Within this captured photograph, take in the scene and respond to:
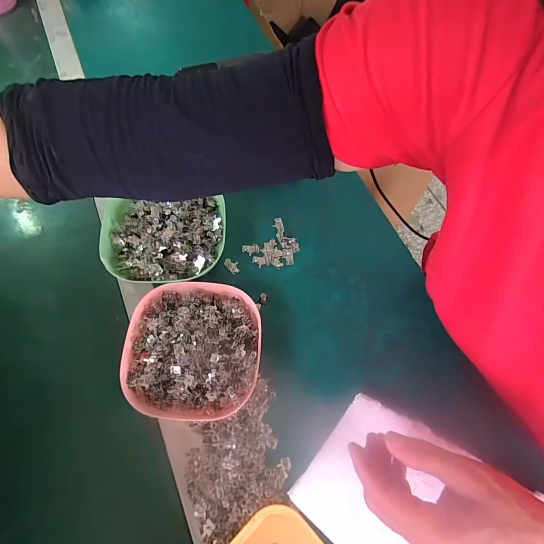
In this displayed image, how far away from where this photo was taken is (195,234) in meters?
0.382

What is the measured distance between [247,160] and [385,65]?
0.294ft

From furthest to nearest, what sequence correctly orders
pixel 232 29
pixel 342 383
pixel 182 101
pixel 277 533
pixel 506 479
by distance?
pixel 232 29, pixel 342 383, pixel 277 533, pixel 506 479, pixel 182 101

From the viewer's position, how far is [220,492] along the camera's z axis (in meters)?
0.300

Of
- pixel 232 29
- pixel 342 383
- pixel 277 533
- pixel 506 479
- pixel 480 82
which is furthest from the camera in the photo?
pixel 232 29

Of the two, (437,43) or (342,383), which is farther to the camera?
(342,383)

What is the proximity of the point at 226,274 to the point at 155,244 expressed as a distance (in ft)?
0.288

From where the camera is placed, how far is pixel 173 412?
1.014 ft

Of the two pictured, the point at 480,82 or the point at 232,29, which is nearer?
the point at 480,82

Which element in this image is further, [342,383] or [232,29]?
[232,29]

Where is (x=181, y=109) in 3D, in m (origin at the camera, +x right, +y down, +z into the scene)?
(-0.052, -0.095, 0.190)

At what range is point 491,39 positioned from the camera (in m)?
0.137

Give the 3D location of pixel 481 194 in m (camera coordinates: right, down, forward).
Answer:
(0.117, -0.043, 0.182)

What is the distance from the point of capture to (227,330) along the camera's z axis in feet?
1.120

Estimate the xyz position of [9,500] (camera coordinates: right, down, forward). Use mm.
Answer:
(-246, 214, 307)

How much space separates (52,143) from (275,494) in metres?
0.330

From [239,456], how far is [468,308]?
24.4cm

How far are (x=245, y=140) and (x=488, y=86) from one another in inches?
4.78

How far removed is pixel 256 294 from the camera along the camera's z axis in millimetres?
386

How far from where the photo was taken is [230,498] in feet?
0.980

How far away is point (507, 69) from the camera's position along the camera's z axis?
0.450ft

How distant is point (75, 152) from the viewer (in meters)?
0.206

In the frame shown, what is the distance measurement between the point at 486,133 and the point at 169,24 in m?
0.642
